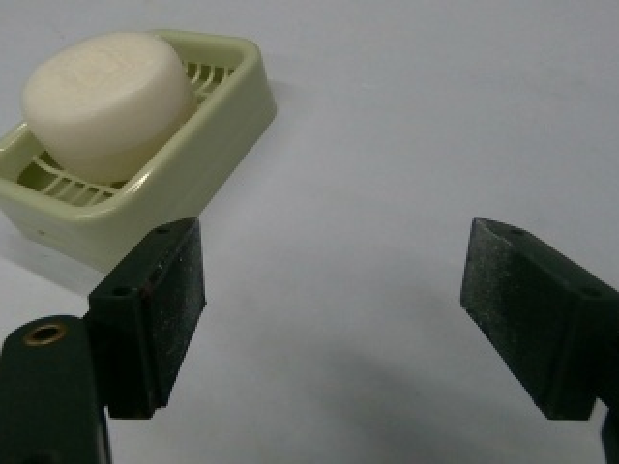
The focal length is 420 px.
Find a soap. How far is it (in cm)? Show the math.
Pixel: (103, 91)
Edge pixels: (50, 157), (165, 42)
Apparent size = sqrt((165 - 50)**2 + (157 - 42)**2) = 163 px
Physical size ~ 6.4 cm
Depth = focal length * physical size / apparent size = 420 * 6.4 / 163 = 16.5 cm
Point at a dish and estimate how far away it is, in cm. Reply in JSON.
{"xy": [180, 153], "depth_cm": 16.1}
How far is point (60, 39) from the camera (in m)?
0.307
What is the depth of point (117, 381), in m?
0.069
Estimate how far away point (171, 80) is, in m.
0.161
